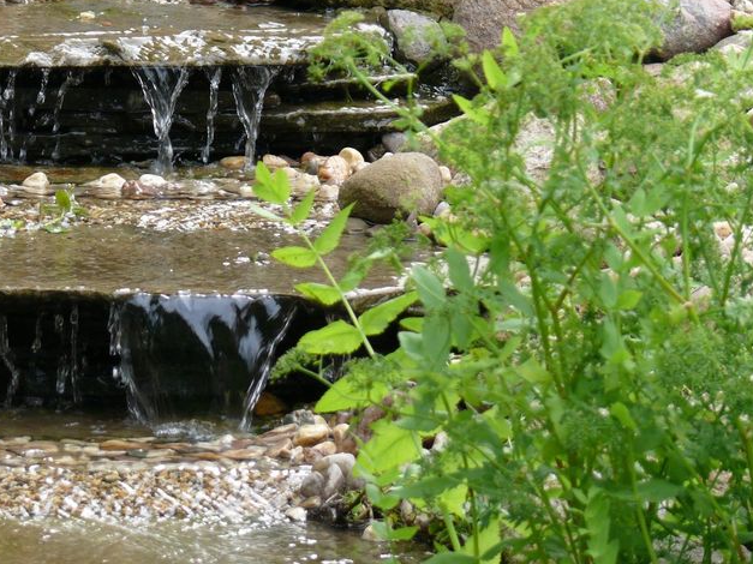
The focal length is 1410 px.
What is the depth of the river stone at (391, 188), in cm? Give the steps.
Edge pixels: (338, 201), (444, 179)
True size ≈ 32.8 cm
Apparent size = √((444 - 338)² + (201 - 179)²) = 108 px
Depth = focal length · true size / apparent size = 1410 · 32.8 / 108 = 428.2 cm
